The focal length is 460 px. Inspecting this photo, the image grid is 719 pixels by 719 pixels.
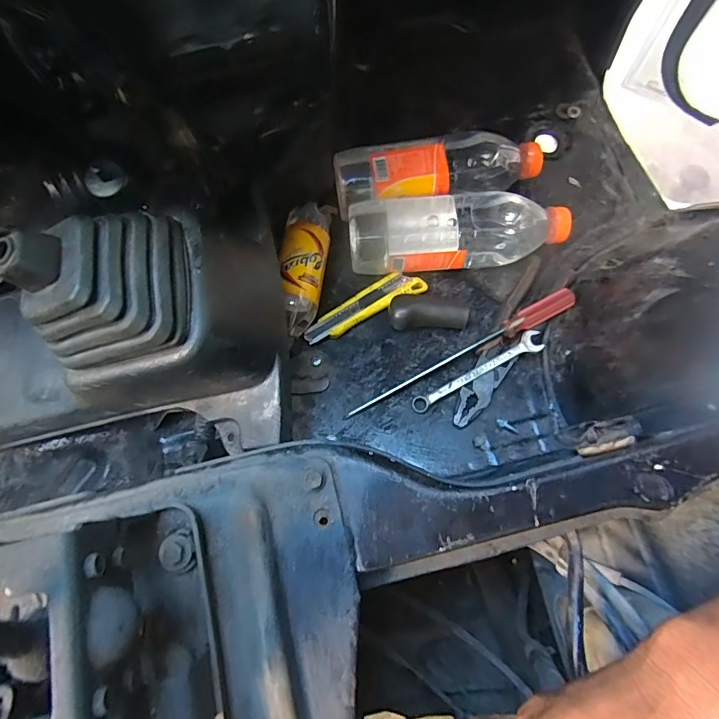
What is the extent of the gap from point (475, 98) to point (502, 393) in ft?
1.401

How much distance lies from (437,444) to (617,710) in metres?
0.289

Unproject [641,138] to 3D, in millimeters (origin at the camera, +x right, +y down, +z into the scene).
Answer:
(780, -613, 1289)

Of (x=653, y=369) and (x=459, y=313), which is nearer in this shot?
(x=653, y=369)

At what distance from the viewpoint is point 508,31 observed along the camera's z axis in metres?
0.636

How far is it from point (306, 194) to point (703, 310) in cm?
42.2

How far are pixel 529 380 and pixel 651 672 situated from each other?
32.1 cm

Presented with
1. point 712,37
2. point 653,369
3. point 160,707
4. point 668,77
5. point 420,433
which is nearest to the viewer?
point 160,707

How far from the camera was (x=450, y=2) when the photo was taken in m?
0.617

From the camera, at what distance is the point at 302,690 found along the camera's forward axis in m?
0.254

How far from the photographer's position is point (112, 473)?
493 millimetres

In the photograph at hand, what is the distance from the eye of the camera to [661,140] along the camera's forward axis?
128.0cm

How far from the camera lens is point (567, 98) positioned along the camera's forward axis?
63.2cm

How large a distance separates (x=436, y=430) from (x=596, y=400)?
0.510 feet

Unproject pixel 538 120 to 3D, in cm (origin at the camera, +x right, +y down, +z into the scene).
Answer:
(24.3, -32.4, 62.7)

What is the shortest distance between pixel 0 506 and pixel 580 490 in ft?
1.832

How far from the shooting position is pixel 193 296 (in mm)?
338

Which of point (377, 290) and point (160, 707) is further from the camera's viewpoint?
point (377, 290)

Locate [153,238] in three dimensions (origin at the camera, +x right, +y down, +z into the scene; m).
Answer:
(-0.147, -0.086, 0.324)

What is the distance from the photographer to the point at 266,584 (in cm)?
26.4

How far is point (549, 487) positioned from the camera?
0.279 metres

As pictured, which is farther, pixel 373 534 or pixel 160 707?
pixel 373 534

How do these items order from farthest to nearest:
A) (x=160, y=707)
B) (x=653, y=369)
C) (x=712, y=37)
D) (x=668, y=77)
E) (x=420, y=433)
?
(x=668, y=77), (x=712, y=37), (x=420, y=433), (x=653, y=369), (x=160, y=707)
